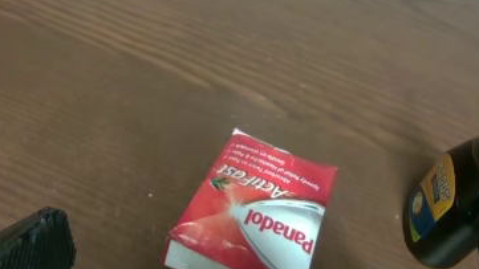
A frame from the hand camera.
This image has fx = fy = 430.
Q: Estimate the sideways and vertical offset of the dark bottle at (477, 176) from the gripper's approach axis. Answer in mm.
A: right by 109 millimetres and down by 72 millimetres
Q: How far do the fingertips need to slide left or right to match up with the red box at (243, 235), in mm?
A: left by 11 millimetres
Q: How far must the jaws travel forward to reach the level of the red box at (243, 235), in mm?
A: about 89 millimetres
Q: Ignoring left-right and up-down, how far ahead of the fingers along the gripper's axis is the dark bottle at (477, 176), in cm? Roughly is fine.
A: about 11 centimetres
